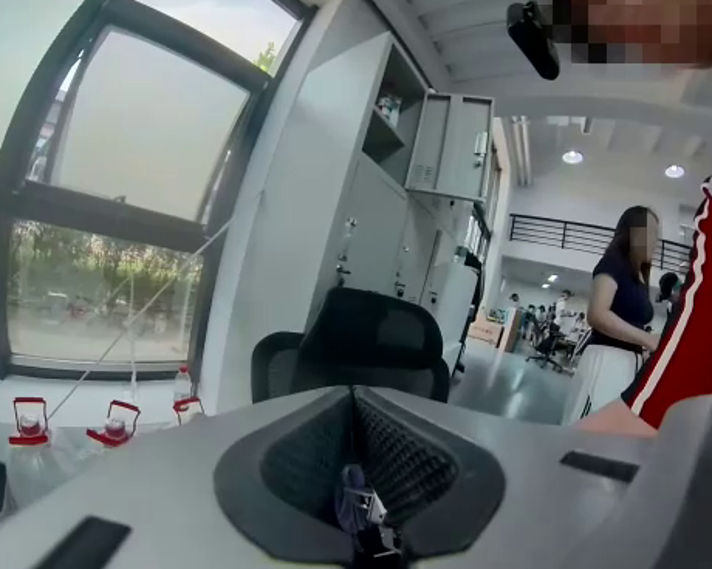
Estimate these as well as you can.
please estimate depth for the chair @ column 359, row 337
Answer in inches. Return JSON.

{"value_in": 21.1}

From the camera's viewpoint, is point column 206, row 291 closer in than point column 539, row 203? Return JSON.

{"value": true}

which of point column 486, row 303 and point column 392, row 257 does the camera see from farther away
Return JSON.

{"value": "point column 486, row 303"}

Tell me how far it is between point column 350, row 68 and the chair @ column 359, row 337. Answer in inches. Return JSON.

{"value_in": 32.6}

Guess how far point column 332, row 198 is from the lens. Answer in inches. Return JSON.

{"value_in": 21.7}

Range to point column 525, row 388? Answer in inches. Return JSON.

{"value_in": 95.3}

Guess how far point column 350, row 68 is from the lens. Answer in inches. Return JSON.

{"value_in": 23.2}

